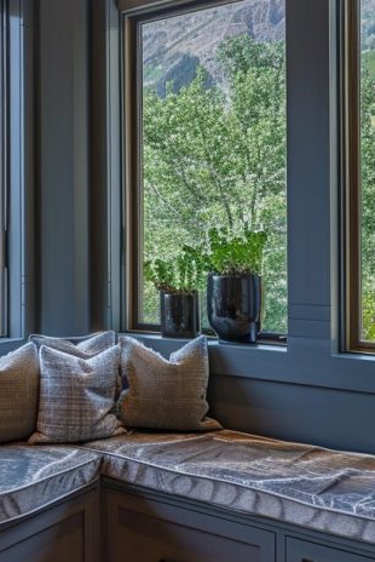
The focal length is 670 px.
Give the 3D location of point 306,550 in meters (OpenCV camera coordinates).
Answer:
(0.32, 0.74, 1.97)

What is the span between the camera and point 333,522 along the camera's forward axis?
6.28 feet

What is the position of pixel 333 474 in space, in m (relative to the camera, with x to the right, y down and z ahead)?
(0.44, 0.59, 2.17)

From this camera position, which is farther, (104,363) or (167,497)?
(104,363)

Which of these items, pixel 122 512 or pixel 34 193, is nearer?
pixel 122 512

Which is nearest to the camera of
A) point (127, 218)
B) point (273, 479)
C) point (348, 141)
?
point (273, 479)

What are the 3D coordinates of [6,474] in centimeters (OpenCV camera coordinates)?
(-57, 61, 210)

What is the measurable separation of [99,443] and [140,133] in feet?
4.52

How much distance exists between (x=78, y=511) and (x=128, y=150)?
156 cm

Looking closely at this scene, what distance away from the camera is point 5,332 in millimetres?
2883

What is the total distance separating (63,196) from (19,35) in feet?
2.44

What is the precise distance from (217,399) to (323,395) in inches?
16.8

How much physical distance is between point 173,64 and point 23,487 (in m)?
1.86

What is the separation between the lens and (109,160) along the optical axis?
9.71 ft

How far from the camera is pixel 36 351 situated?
2.62m

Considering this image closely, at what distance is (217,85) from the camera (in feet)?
9.19

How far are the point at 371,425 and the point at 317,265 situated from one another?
22.3 inches

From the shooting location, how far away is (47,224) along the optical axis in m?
2.90

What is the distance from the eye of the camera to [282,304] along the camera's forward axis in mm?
2690

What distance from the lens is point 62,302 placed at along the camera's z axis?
113 inches

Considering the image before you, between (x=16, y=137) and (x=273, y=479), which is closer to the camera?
(x=273, y=479)

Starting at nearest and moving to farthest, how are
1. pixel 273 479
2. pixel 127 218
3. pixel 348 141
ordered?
pixel 273 479 < pixel 348 141 < pixel 127 218

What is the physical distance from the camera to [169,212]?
2943 millimetres
